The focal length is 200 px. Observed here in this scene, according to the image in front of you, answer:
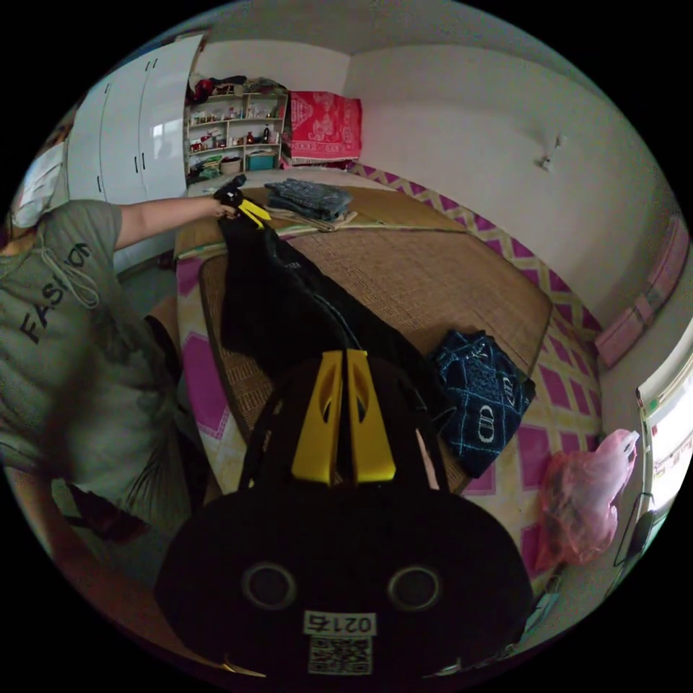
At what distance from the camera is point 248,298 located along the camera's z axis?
1.516 feet

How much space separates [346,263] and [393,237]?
431mm

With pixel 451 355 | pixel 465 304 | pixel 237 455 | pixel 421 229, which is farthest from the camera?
pixel 421 229

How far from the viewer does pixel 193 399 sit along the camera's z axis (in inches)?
13.76

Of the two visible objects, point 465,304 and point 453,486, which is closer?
point 453,486

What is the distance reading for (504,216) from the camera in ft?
3.845

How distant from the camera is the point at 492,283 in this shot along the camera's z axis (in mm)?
908

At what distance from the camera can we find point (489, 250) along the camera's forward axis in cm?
126.4

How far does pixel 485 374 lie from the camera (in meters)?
0.453

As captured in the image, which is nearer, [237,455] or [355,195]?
[237,455]

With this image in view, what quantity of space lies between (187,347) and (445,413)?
1.979 feet

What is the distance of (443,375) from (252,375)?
412 millimetres

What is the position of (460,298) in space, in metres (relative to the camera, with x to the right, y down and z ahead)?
(0.447, -0.211, 0.725)

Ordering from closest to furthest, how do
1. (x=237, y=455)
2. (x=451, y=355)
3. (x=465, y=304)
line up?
(x=237, y=455) < (x=451, y=355) < (x=465, y=304)

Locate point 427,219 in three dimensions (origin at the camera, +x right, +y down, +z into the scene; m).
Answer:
(0.602, -1.001, 1.294)

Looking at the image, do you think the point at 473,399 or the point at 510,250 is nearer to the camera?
the point at 473,399

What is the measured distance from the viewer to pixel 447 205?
1.515 metres

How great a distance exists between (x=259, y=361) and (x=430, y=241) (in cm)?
111.1

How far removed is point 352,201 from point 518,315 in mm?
1233

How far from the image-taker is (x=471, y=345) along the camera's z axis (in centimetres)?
52.0

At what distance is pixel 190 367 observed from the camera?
38.4 centimetres

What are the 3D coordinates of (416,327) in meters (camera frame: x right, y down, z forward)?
(0.196, -0.070, 0.567)

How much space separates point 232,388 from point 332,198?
0.892m
